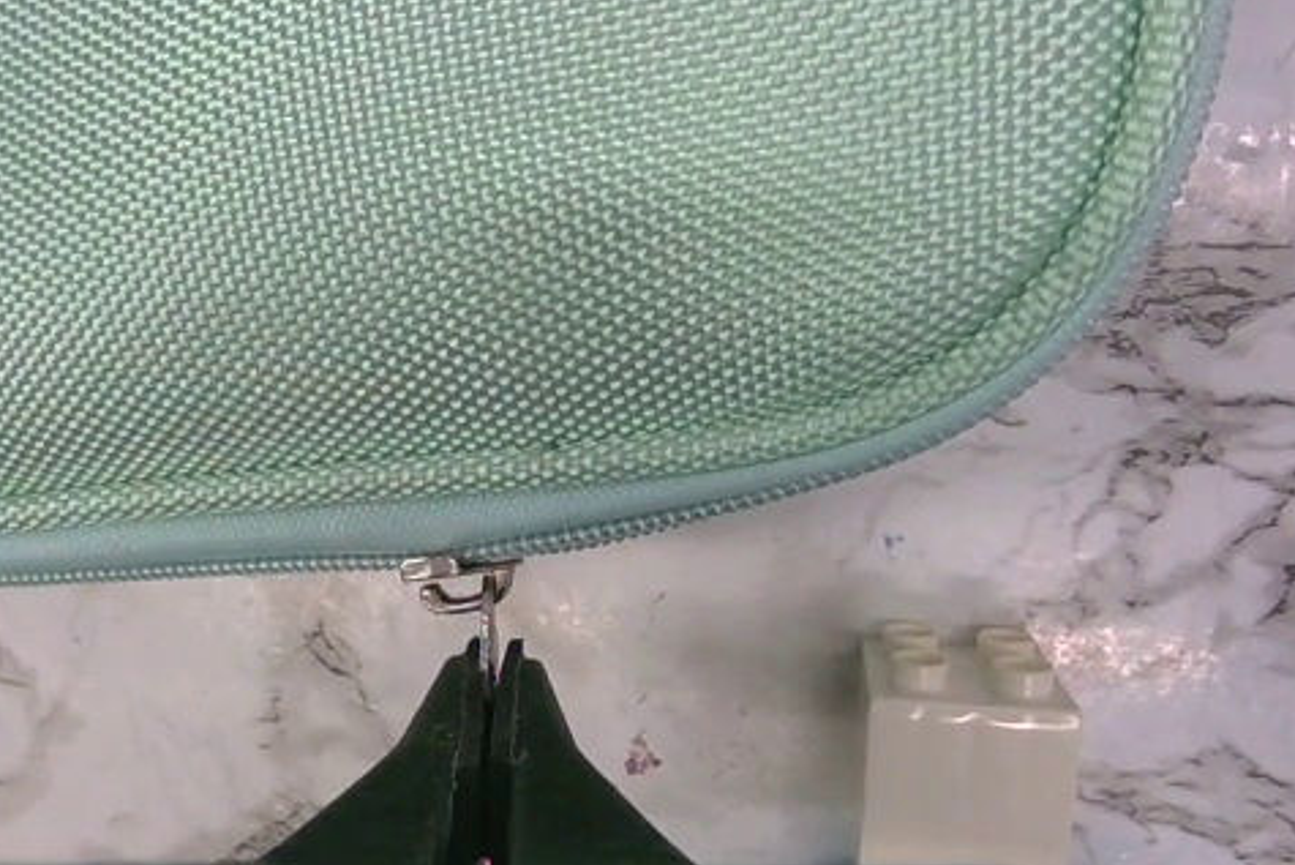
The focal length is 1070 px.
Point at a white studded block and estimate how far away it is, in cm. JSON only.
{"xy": [969, 721], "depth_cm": 16.7}
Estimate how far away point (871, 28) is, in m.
0.106
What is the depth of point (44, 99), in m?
0.113
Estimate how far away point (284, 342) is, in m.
0.108
